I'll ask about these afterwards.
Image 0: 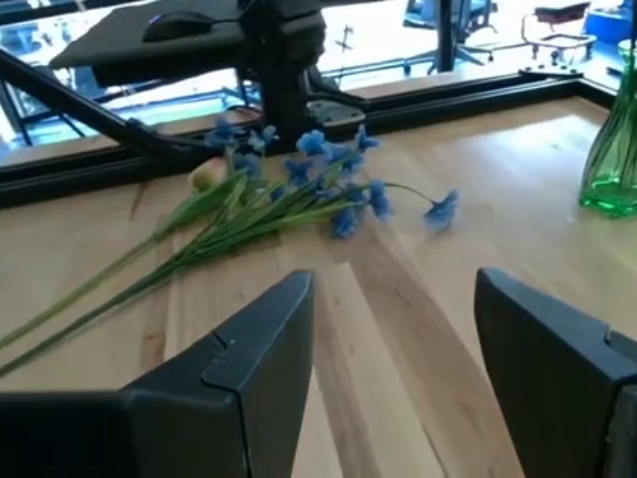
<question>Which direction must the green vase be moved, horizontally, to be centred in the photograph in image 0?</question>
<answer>left</answer>
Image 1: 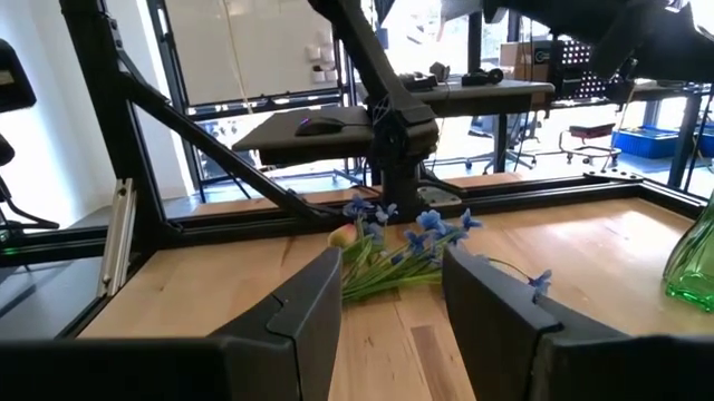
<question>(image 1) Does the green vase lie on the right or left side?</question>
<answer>right</answer>
